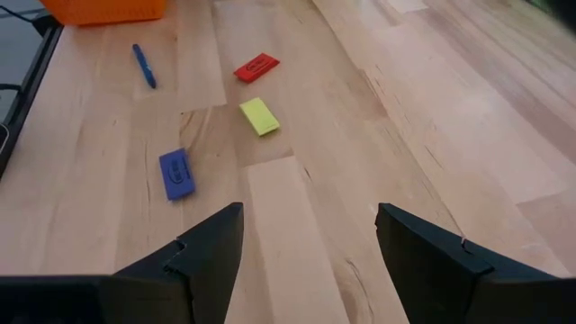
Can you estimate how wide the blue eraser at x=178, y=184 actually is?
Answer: 0.8 inches
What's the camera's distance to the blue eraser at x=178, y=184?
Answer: 8.7 inches
